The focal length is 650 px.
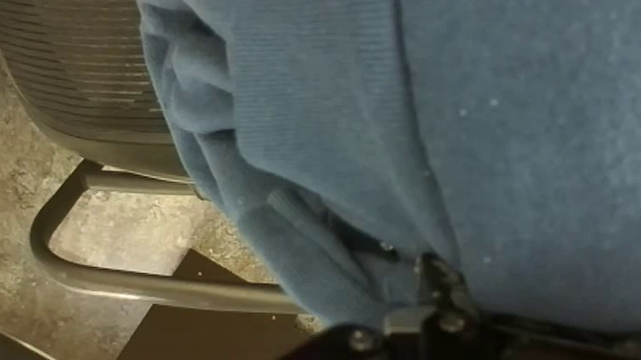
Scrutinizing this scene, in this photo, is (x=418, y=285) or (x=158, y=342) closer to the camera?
(x=418, y=285)

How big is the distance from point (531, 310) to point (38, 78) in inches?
31.39

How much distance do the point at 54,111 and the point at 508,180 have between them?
0.770 meters

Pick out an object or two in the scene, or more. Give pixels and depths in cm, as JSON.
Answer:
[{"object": "seat", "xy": [64, 35], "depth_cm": 77.9}]

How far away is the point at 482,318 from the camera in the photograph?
13.4 centimetres

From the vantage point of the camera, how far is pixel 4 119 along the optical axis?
1.414m

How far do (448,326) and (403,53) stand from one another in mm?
54

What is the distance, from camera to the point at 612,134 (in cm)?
11.4

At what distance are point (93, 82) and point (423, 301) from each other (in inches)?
28.10

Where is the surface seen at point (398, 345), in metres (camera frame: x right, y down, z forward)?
(0.016, 0.033, 0.128)

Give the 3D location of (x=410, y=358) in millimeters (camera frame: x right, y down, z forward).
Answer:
(17, 34, 123)

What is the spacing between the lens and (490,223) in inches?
4.99

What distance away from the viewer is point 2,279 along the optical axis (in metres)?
1.682

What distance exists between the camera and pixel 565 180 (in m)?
0.119

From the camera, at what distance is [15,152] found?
57.32 inches

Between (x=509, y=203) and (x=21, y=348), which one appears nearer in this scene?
(x=509, y=203)

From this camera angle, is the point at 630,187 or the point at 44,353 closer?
the point at 630,187

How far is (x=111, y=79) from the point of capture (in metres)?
0.772
